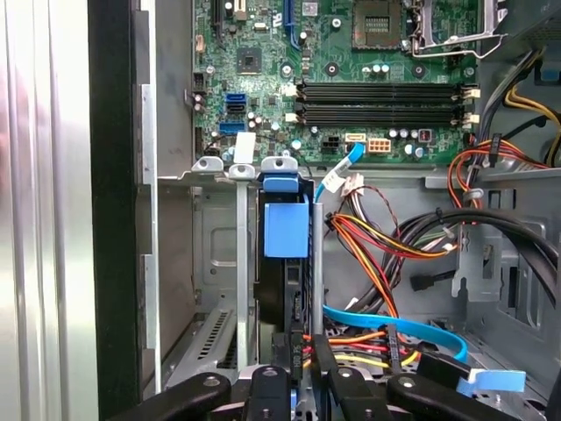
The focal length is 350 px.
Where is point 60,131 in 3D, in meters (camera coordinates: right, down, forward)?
(-0.206, -0.079, 0.322)

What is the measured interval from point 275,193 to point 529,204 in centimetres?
18.5

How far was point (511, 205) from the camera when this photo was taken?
0.828 feet

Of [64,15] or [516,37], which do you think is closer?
[516,37]

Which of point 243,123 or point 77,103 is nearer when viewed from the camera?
point 243,123

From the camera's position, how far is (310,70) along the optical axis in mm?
299

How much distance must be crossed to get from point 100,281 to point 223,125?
0.604ft

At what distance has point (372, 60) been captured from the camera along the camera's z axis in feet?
0.979

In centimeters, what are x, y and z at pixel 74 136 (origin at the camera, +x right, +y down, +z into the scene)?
(-19.4, -7.4, 32.2)

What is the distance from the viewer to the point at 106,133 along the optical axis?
14.9cm

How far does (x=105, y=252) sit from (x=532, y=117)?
0.358 m

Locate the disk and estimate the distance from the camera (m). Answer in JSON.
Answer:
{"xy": [286, 262], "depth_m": 0.172}

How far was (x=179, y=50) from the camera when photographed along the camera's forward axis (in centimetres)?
27.1

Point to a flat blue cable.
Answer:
(399, 323)

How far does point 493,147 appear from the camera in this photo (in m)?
0.264

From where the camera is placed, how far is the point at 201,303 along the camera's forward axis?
32.2 centimetres

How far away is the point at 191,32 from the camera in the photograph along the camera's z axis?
0.983 feet

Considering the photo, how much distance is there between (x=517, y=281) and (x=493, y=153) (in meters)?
0.127
